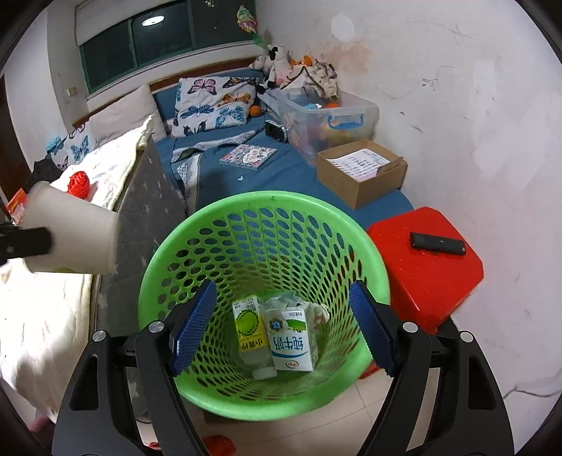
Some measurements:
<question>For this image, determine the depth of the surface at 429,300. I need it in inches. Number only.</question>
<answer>13.2</answer>
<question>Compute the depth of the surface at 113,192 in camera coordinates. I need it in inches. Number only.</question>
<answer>11.4</answer>
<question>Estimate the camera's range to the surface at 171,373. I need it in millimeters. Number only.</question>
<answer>56</answer>
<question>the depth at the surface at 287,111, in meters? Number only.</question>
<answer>0.834</answer>
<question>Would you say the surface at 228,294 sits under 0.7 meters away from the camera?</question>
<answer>yep</answer>
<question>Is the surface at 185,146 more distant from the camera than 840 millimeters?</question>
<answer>yep</answer>
